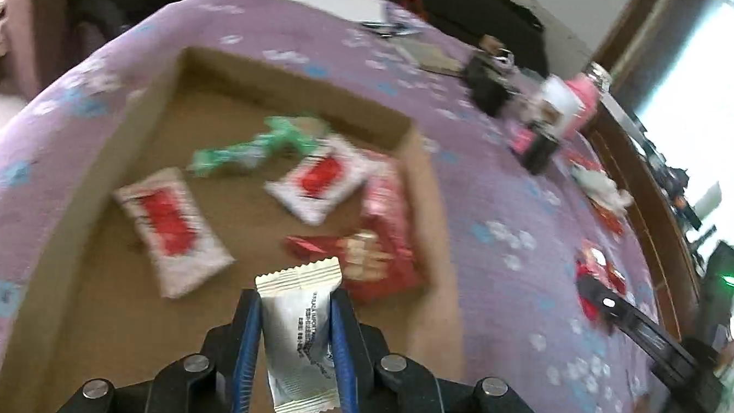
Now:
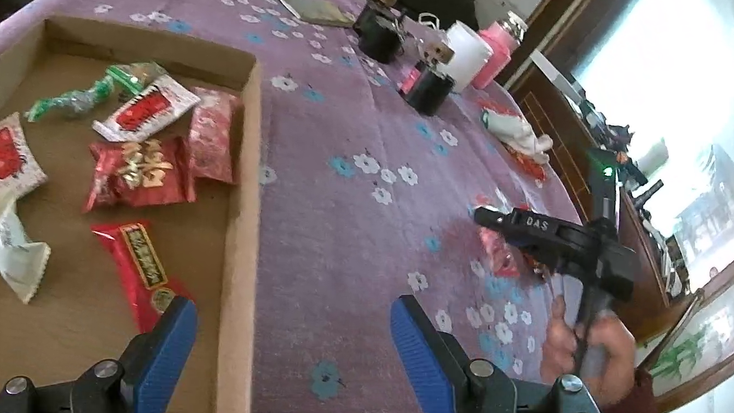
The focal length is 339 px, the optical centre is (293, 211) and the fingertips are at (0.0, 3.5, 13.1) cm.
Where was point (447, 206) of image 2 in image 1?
[555, 268]
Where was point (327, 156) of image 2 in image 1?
[470, 223]
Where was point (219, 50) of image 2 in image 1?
[375, 108]
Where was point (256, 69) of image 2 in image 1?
[414, 133]
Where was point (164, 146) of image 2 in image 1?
[376, 232]
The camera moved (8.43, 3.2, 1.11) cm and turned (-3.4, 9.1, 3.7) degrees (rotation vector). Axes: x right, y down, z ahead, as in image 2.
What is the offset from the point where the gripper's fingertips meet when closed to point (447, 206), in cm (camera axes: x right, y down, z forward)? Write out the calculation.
Same point in image 1: (555, 268)
Lens distortion: too large to triangulate
Depth by eye: about 31.4 cm
Right of the camera: about 15.4 cm
Down from the camera: about -0.5 cm
Offset = (right, down, depth) - fingertips = (15.4, -0.5, 31.4) - (0.0, 3.5, 13.1) = (15.4, -4.0, 18.3) cm
Would the fingertips close on that exact spot? no
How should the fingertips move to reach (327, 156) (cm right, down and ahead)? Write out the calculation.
Same point in image 1: (470, 223)
Lens distortion: too large to triangulate
Depth by eye: about 28.1 cm
Right of the camera = (x - centre x) * depth / focal length = (327 - 293) * 28.1 / 339 = 2.8 cm
Down from the camera = (y - centre y) * depth / focal length = (156 - 211) * 28.1 / 339 = -4.6 cm
Offset = (right, down, depth) - fingertips = (2.8, -4.6, 28.1) - (0.0, 3.5, 13.1) = (2.8, -8.1, 15.0) cm
Would the fingertips close on that exact spot? no
